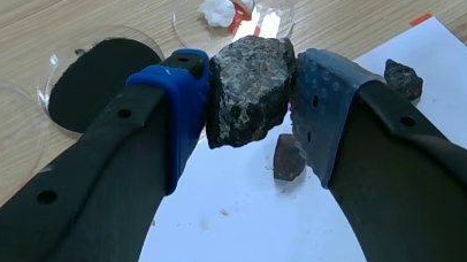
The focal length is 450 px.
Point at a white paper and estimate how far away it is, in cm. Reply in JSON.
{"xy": [254, 253], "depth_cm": 24.1}
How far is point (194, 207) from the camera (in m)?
0.256
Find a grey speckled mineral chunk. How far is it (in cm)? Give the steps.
Pixel: (254, 69)
Edge pixels: (248, 143), (254, 37)
Apparent size = sqrt((254 - 248)^2 + (143 - 37)^2) = 106 px
Physical size: about 3.4 cm
Depth = focal length * physical size / apparent size = 450 * 3.4 / 106 = 14.4 cm
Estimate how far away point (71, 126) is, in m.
0.285
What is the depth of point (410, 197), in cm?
9.1
